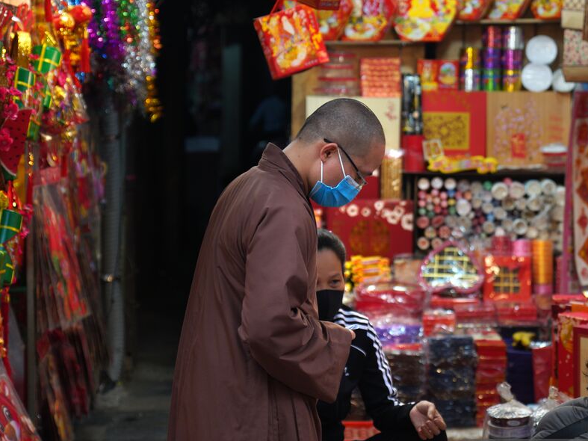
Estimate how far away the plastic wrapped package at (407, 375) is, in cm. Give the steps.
Edges: (403, 344), (409, 402)
True size ≈ 31.7 cm
Size in pixels = √((409 - 403)² + (402 - 344)²) = 58 px
Focal length ≈ 2200 px
Distance = focal length × true size / size in pixels = 2200 × 31.7 / 58 = 1202.4 cm
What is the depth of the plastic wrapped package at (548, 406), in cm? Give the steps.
Edges: (531, 432), (571, 397)
True size ≈ 18.0 cm
Size in pixels = √((571 - 531)² + (432 - 397)²) = 53 px
Distance = focal length × true size / size in pixels = 2200 × 18.0 / 53 = 747.2 cm
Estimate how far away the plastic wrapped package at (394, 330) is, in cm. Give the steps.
Edges: (373, 325), (422, 325)
True size ≈ 27.5 cm
Size in pixels = 422 - 373 = 49 px
Distance = focal length × true size / size in pixels = 2200 × 27.5 / 49 = 1234.7 cm
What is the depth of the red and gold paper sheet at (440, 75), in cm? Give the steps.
Edges: (418, 75), (458, 75)
True size ≈ 26.3 cm
Size in pixels = 458 - 418 = 40 px
Distance = focal length × true size / size in pixels = 2200 × 26.3 / 40 = 1446.5 cm
